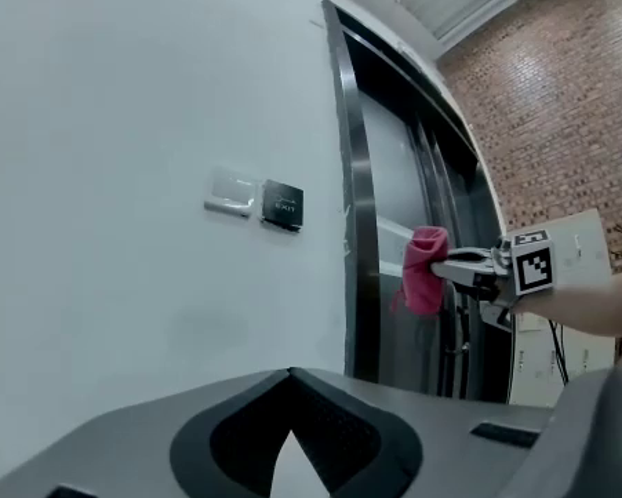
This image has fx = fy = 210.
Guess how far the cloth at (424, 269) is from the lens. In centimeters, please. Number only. 32.6
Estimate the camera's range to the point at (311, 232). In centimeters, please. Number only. 41.9
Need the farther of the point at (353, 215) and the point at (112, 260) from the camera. point at (353, 215)
